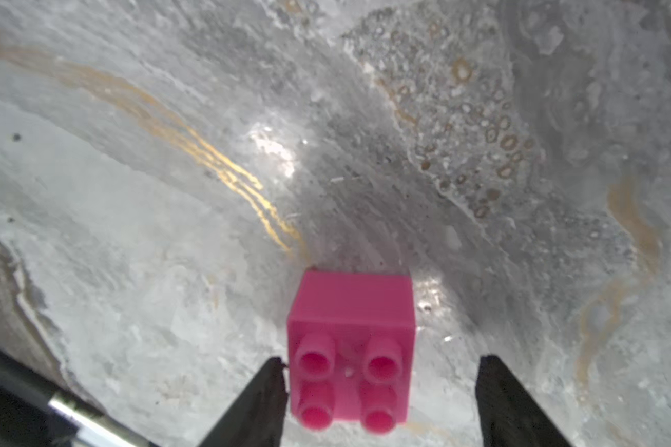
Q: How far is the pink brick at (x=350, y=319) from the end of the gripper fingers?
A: My estimate: 2.5 cm.
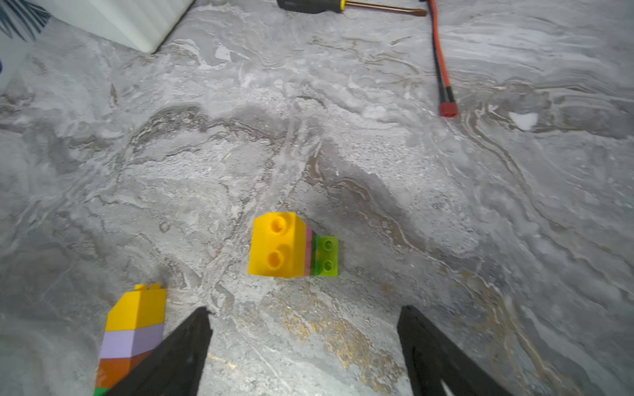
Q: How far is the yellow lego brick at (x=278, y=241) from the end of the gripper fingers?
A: My estimate: 4.0 cm.
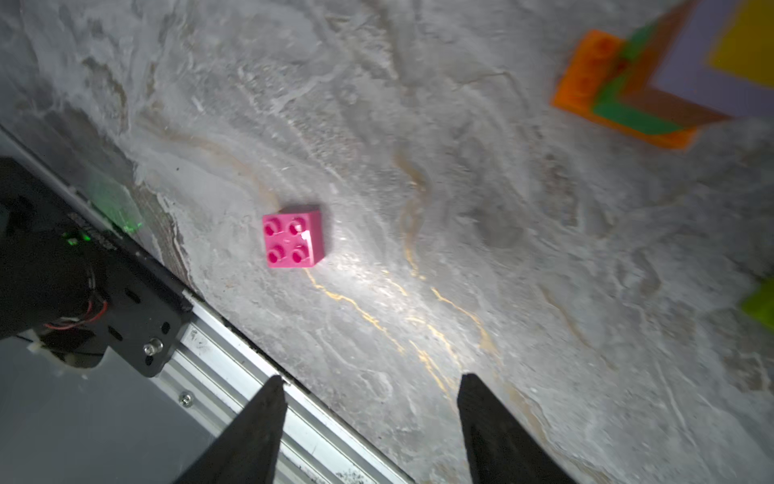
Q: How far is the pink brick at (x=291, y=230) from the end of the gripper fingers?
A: My estimate: 10.2 cm.
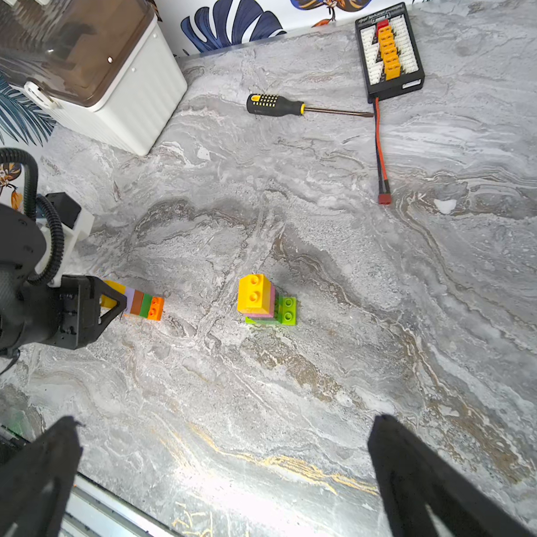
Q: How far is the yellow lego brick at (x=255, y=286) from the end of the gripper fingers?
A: My estimate: 20.6 cm.
